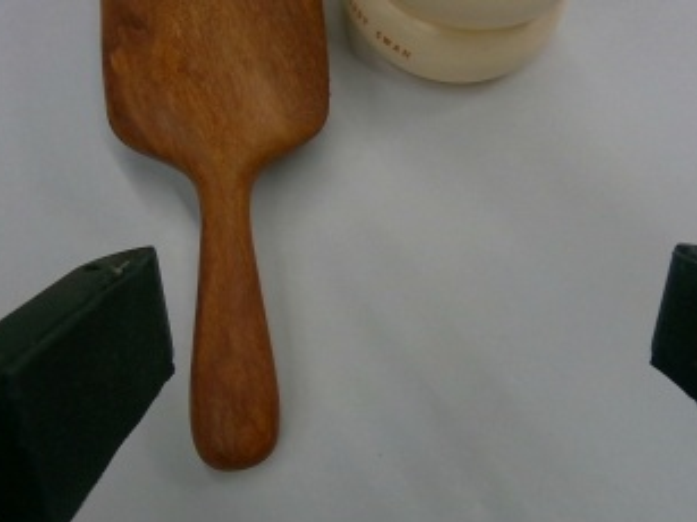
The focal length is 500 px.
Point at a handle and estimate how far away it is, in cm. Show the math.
Position in the image: (234, 400)
Edge pixels: (234, 184), (234, 468)
Size in pixels = 468 - 184 = 284 px
Real size: about 9.8 cm
Depth = focal length * real size / size in pixels = 500 * 9.8 / 284 = 17.3 cm
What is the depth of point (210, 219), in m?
0.175
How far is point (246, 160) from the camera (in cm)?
17.7
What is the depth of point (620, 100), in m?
0.240
